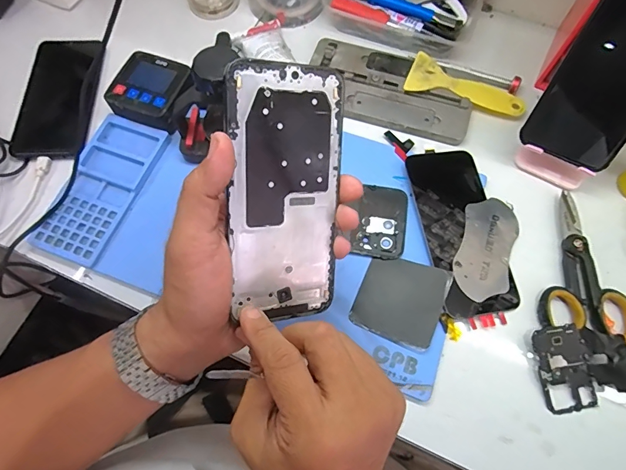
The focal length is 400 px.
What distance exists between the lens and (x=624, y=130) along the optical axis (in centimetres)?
33.6

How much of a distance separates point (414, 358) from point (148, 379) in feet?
0.666

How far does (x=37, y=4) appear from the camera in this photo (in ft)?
1.643

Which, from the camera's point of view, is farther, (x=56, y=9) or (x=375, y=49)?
(x=56, y=9)

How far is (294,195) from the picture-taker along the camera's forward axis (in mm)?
254

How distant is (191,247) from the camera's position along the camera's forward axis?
8.65 inches

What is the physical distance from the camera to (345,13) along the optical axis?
0.443 meters

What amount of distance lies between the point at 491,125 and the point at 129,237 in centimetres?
37.6

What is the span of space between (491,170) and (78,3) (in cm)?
52.4

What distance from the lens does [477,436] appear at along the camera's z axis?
32.1 centimetres

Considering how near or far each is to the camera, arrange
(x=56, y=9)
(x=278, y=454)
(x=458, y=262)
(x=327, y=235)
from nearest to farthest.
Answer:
(x=278, y=454) < (x=327, y=235) < (x=458, y=262) < (x=56, y=9)

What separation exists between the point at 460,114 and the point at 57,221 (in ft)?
1.341

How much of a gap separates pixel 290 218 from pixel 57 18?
45.5 centimetres

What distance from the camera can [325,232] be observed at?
0.887ft

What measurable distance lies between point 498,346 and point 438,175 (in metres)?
0.162

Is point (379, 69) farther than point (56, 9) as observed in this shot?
No

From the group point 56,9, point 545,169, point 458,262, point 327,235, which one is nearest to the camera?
point 327,235

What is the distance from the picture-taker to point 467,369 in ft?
1.115

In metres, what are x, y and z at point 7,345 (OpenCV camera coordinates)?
(-0.351, 0.127, 0.464)

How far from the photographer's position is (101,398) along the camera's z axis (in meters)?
0.273

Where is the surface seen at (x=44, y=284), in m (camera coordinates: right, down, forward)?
(-0.313, 0.058, 0.470)

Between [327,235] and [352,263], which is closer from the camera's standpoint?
[327,235]

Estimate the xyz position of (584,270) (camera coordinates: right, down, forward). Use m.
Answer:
(0.241, 0.032, 0.359)
